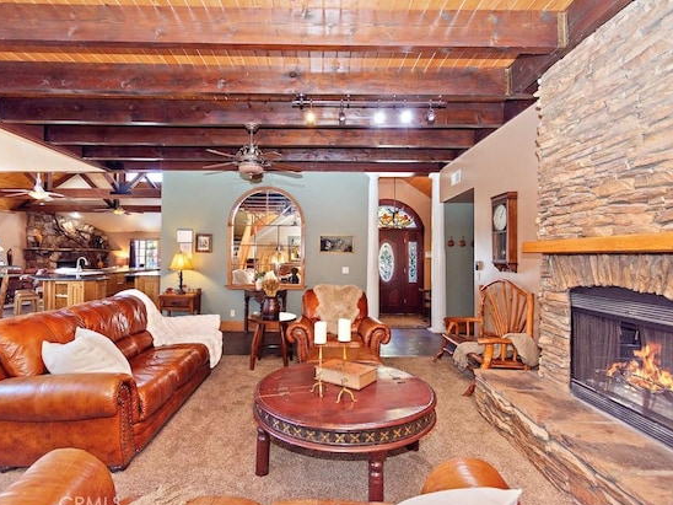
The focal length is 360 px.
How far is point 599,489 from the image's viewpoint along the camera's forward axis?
1.78 m

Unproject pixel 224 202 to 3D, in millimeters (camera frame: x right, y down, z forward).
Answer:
(-1970, -879, 6240)

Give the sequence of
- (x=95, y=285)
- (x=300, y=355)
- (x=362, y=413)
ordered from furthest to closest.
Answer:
(x=95, y=285), (x=300, y=355), (x=362, y=413)

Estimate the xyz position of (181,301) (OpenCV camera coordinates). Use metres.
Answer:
(-2.54, 0.80, 5.81)

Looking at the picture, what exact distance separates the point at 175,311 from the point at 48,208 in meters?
7.65

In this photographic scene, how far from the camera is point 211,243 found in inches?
245

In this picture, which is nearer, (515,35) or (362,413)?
(362,413)

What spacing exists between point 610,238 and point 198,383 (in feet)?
11.3

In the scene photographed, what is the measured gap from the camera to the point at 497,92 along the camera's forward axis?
335 centimetres

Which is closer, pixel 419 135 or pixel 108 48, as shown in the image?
pixel 108 48

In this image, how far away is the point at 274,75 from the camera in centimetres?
324

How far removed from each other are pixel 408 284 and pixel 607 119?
6.53 m

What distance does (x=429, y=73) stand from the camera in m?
3.33

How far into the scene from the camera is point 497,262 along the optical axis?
13.6ft

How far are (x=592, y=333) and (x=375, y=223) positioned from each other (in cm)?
412

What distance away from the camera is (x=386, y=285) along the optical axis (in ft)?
28.2

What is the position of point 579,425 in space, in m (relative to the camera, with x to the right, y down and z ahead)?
(1.39, 1.00, 2.16)

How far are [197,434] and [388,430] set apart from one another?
5.00 feet

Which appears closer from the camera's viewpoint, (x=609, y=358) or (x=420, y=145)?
(x=609, y=358)

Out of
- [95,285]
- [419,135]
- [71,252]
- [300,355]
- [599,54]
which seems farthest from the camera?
[71,252]

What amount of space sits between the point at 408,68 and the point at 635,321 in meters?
2.59

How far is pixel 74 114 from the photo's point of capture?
386 centimetres

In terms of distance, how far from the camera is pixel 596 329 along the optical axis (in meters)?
2.48
